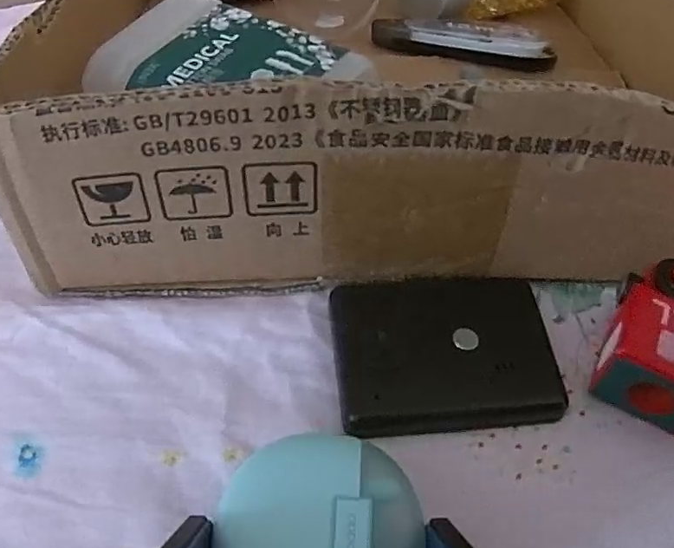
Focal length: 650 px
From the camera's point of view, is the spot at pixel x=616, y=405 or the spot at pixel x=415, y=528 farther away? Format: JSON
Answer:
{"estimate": "spot at pixel x=616, y=405"}
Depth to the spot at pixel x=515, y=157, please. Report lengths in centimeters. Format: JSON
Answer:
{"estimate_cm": 17.2}
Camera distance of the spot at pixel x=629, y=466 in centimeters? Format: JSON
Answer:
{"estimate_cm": 17.4}
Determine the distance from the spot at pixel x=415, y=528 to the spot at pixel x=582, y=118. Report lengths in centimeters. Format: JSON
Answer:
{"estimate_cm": 11.4}
